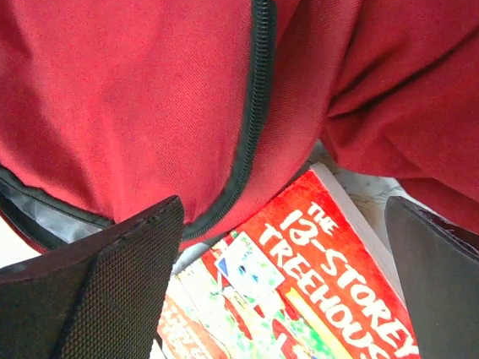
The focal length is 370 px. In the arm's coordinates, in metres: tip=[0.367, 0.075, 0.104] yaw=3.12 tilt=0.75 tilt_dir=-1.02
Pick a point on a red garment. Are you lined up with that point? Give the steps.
Red garment: pixel (456, 73)
Going straight down, the gripper lands at: (332, 164)
Offset right in the picture ~ 0.057 m
Offset up in the picture ~ 0.050 m
Picture right, in the arm's axes = (cos(yaw), sin(yaw)) = (cos(3.12), sin(3.12)) = (-1.000, 0.022)
Picture up, in the arm's axes = (-sin(yaw), cos(yaw)) = (-0.022, -1.000)
Move = offset right * picture right + offset up * picture up = 0.057 * (-1.000, 0.022) + 0.050 * (-0.022, -1.000) = (-0.058, -0.049) m
Goal = tip + move = (0.367, 0.075) + (-0.058, -0.049) = (0.309, 0.026) m
Distance to move = sqrt((-0.058)**2 + (-0.049)**2) = 0.076 m
Lined up (within 0.02 m)? 0.076 >= 0.02, so no
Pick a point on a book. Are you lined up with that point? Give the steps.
Book: pixel (287, 293)
Going straight down, the gripper lands at: (332, 164)
Offset right in the picture ~ -0.022 m
Offset up in the picture ~ -0.081 m
Picture right, in the arm's axes = (cos(yaw), sin(yaw)) = (cos(3.12), sin(3.12)) = (-1.000, 0.022)
Picture up, in the arm's axes = (-sin(yaw), cos(yaw)) = (-0.022, -1.000)
Move = offset right * picture right + offset up * picture up = -0.022 * (-1.000, 0.022) + (-0.081) * (-0.022, -1.000) = (0.024, 0.081) m
Goal = tip + move = (0.367, 0.075) + (0.024, 0.081) = (0.391, 0.156) m
Distance to move = sqrt(0.024**2 + 0.081**2) = 0.084 m
Lined up (within 0.02 m)? 0.084 >= 0.02, so no
